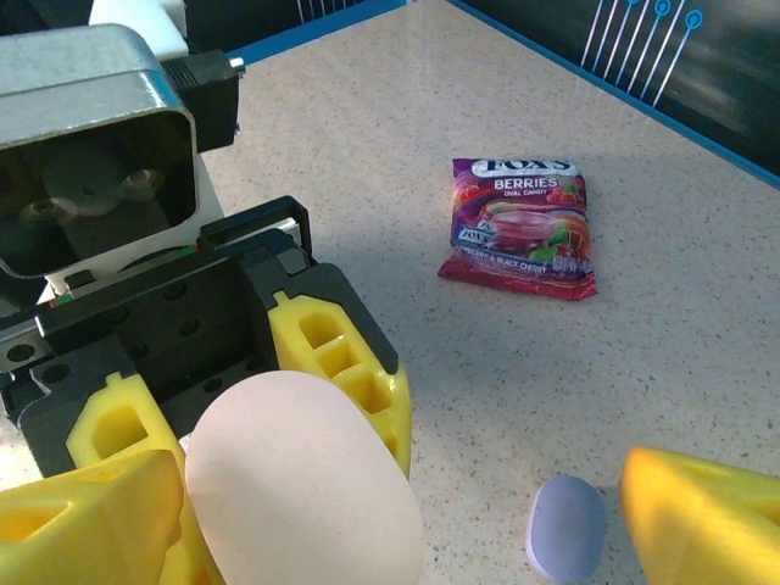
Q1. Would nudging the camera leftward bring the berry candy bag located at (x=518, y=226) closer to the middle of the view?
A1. no

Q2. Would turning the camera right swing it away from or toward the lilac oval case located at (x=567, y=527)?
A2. toward

